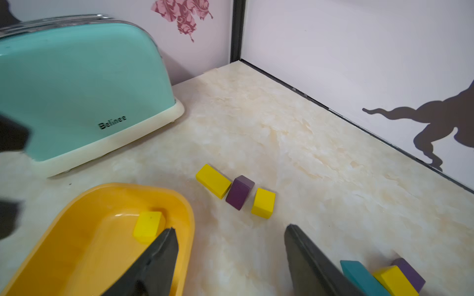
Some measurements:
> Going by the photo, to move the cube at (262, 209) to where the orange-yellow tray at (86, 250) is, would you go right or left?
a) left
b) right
a
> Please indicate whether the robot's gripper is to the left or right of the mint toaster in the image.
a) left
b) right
b
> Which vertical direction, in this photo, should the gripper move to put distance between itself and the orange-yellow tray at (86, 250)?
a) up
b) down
a
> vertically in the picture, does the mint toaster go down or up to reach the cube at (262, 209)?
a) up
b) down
b
